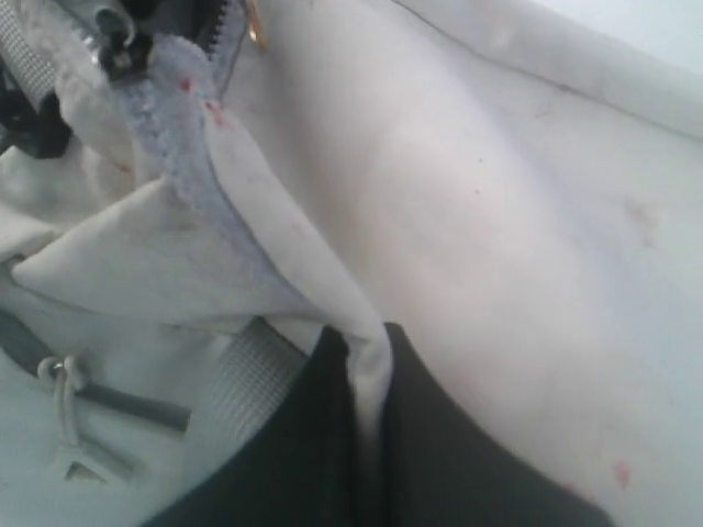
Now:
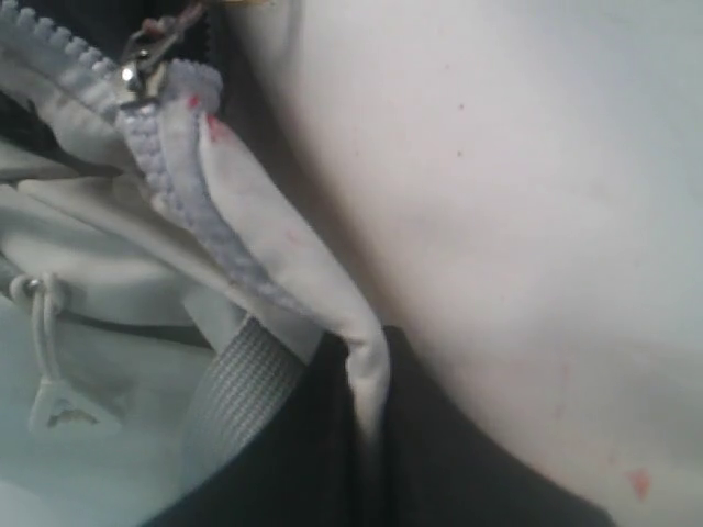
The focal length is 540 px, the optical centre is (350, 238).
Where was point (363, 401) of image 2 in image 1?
moved
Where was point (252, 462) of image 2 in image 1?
on the gripper
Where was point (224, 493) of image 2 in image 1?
on the gripper
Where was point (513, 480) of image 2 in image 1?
on the gripper
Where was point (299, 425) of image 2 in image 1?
on the gripper
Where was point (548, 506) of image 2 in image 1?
on the gripper
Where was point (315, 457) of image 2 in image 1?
on the gripper
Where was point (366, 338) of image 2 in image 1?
moved
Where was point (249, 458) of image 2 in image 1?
on the gripper
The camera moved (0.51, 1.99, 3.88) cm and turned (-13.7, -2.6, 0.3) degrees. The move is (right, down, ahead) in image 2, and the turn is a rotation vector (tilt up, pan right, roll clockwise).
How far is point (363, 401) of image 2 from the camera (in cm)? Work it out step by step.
Match in image 1: it moved, so can't triangulate
Depth: about 9.1 cm
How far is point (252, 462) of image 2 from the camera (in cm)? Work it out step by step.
Match in image 1: it moves with the camera, so can't triangulate
Depth: about 7.1 cm
